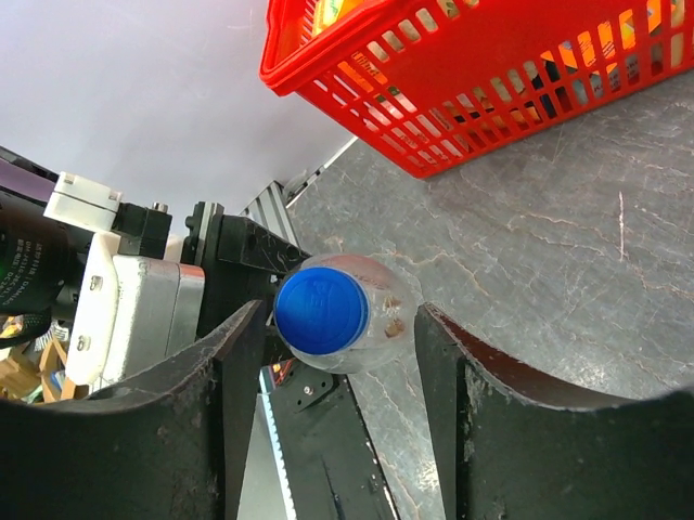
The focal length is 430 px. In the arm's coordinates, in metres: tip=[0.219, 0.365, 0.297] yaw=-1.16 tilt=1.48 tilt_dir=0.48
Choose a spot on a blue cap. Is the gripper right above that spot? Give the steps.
Blue cap: pixel (321, 303)
Where the gripper would land: (339, 311)
Error right in the image ≈ 0.001 m
Error up in the image ≈ -0.003 m
Image right, in the arm's axes = (cos(yaw), sin(yaw)) = (cos(-1.16), sin(-1.16)) = (0.399, -0.917)
Image up, in the arm's axes = (-sin(yaw), cos(yaw)) = (0.917, 0.399)
Move = error right × image right + error up × image up = 0.001 × (0.399, -0.917) + (-0.003) × (0.917, 0.399) = (-0.002, -0.002) m
Target = tip + move = (0.219, 0.365) + (-0.002, -0.002) = (0.217, 0.363) m
Distance to move = √((-0.002)² + (-0.002)²) = 0.003 m
Lined up (within 0.02 m)? 0.003 < 0.02, so yes
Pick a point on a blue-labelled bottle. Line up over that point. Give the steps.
Blue-labelled bottle: pixel (345, 311)
Where the gripper would land: (339, 311)
Error right in the image ≈ 0.007 m
Error up in the image ≈ -0.005 m
Image right, in the arm's axes = (cos(yaw), sin(yaw)) = (cos(-1.16), sin(-1.16)) = (0.399, -0.917)
Image up, in the arm's axes = (-sin(yaw), cos(yaw)) = (0.917, 0.399)
Move = error right × image right + error up × image up = 0.007 × (0.399, -0.917) + (-0.005) × (0.917, 0.399) = (-0.002, -0.008) m
Target = tip + move = (0.219, 0.365) + (-0.002, -0.008) = (0.217, 0.357) m
Distance to move = √((-0.002)² + (-0.008)²) = 0.008 m
Lined up before moving (within 0.02 m)? 0.008 < 0.02, so yes
